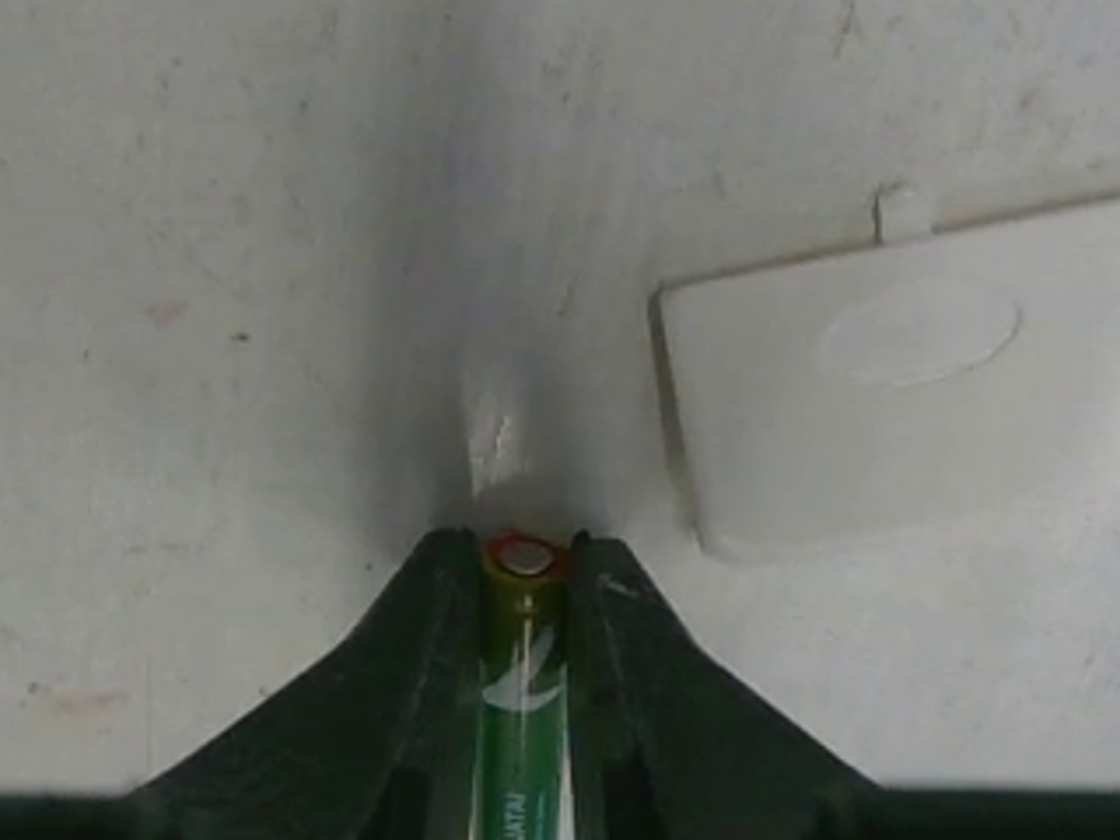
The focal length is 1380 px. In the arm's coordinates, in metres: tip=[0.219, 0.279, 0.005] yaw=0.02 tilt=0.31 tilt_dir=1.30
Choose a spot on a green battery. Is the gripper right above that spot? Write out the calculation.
Green battery: at (523, 719)
Going straight down, the gripper lands at: (518, 571)
Offset right in the image: about 0.000 m
Offset up in the image: about -0.010 m
Image right, in the arm's axes = (cos(yaw), sin(yaw)) = (cos(0.02), sin(0.02)) = (1.000, 0.020)
Image up, in the arm's axes = (-sin(yaw), cos(yaw)) = (-0.020, 1.000)
Move = offset right * image right + offset up * image up = 0.000 * (1.000, 0.020) + (-0.010) * (-0.020, 1.000) = (0.000, -0.010) m
New position = tip + move = (0.219, 0.279) + (0.000, -0.010) = (0.219, 0.269) m
Length of the move = sqrt(0.000^2 + (-0.010)^2) = 0.010 m
Lined up (within 0.02 m)? 0.010 < 0.02, so yes
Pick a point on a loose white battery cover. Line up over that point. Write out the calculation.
Loose white battery cover: at (922, 362)
Going straight down, the gripper lands at: (518, 571)
Offset right in the image: about 0.040 m
Offset up in the image: about 0.026 m
Image right, in the arm's axes = (cos(yaw), sin(yaw)) = (cos(0.02), sin(0.02)) = (1.000, 0.020)
Image up, in the arm's axes = (-sin(yaw), cos(yaw)) = (-0.020, 1.000)
Move = offset right * image right + offset up * image up = 0.040 * (1.000, 0.020) + 0.026 * (-0.020, 1.000) = (0.039, 0.027) m
New position = tip + move = (0.219, 0.279) + (0.039, 0.027) = (0.258, 0.306) m
Length of the move = sqrt(0.039^2 + 0.027^2) = 0.047 m
Lined up before moving (within 0.02 m)? 0.047 >= 0.02, so no
